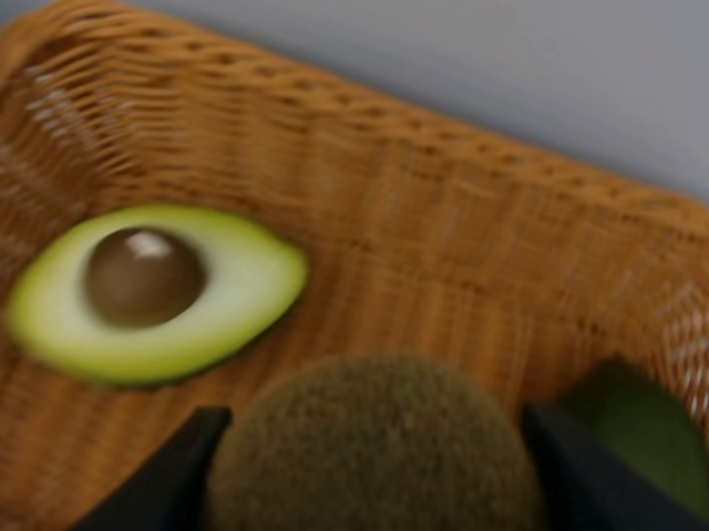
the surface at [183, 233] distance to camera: 24 cm.
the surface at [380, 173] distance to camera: 28 cm.
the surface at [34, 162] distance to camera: 25 cm.
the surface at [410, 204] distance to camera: 29 cm.
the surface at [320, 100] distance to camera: 25 cm.
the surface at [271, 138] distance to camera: 27 cm.
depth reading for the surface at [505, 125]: 30 cm.
